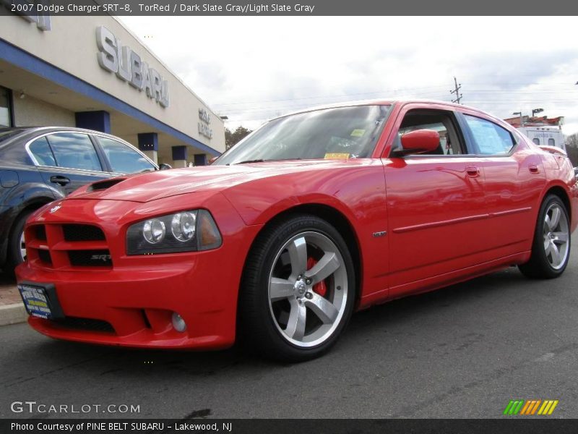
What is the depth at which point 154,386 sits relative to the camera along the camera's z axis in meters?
2.43

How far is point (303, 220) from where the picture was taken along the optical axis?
271 cm

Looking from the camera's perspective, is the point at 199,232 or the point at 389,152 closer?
the point at 199,232

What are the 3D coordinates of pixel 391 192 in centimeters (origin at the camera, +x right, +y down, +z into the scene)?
(64, -15, 317)

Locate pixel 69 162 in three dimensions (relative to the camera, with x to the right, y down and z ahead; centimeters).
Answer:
(-223, -55, 515)

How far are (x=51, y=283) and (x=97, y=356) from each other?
573mm

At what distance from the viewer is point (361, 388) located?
7.82ft

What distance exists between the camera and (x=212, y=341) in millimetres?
2375

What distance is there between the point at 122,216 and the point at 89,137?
3493mm

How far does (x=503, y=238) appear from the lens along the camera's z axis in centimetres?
411

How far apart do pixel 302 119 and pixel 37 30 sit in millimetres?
9326

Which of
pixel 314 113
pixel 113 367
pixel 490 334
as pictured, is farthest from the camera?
pixel 314 113

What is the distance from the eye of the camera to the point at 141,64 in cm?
1753

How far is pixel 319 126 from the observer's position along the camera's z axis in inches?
147

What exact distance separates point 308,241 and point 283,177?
389mm

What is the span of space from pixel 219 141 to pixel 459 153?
3334 cm

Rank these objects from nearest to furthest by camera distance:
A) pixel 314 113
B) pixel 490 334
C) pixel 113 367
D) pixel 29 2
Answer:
pixel 113 367 → pixel 490 334 → pixel 314 113 → pixel 29 2

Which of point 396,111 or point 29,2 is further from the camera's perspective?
point 29,2

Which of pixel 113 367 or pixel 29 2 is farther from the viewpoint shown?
pixel 29 2

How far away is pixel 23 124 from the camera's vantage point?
12297mm

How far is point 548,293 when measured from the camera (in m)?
4.30

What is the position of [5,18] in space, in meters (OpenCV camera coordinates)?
(-5.30, -3.71, 9.48)

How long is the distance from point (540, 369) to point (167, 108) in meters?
20.5
